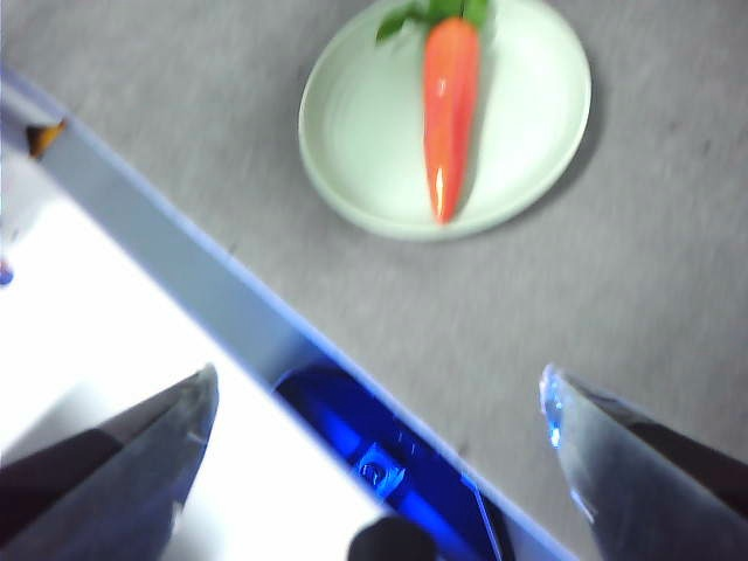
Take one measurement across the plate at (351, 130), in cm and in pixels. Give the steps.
Real size ≈ 19.7 cm
Opposite edges: (298, 120), (587, 120)
Size in pixels = 587 - 298 = 289 px
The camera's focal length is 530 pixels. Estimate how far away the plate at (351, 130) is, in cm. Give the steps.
Distance = focal length * real size / size in pixels = 530 * 19.7 / 289 = 36.1 cm
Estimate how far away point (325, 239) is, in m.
0.376
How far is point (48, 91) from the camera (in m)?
0.481
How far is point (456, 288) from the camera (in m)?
0.345
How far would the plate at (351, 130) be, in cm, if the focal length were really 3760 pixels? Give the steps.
Distance = focal length * real size / size in pixels = 3760 * 19.7 / 289 = 256.3 cm
